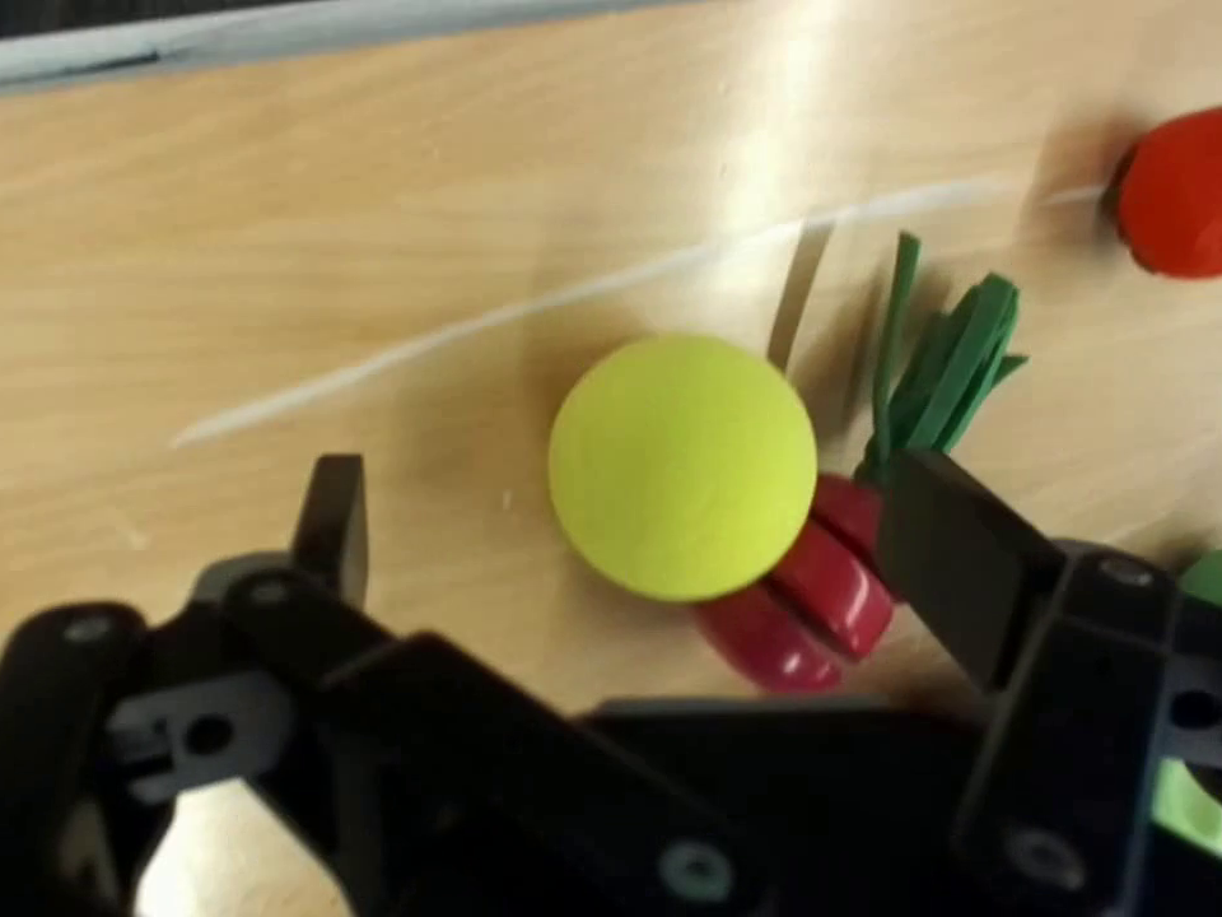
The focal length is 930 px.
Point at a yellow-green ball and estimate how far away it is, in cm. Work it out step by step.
Position in the image: (682, 441)
Edges: (549, 468), (816, 468)
Apparent size = 816 - 549 = 267 px
True size ≈ 5.7 cm
Depth = focal length × true size / apparent size = 930 × 5.7 / 267 = 19.9 cm
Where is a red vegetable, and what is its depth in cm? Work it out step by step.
Position in the image: (1203, 201)
Edges: (1205, 111), (1205, 277)
Apparent size = 277 - 111 = 166 px
True size ≈ 4.3 cm
Depth = focal length × true size / apparent size = 930 × 4.3 / 166 = 24.1 cm
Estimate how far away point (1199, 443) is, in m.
0.313
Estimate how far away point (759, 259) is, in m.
0.238
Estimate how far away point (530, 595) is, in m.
0.247
